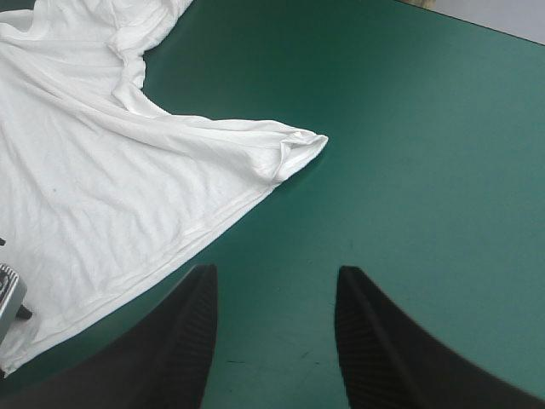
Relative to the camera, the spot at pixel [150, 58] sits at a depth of 23.6 inches.
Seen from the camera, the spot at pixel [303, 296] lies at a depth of 16.6 inches.
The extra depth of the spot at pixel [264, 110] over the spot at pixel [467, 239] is 4.0 inches.
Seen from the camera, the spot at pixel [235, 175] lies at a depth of 19.4 inches.
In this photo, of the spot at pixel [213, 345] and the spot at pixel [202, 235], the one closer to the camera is the spot at pixel [213, 345].
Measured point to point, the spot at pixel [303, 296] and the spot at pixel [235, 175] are 6.3 inches apart.
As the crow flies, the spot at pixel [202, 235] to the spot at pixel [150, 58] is 11.3 inches.
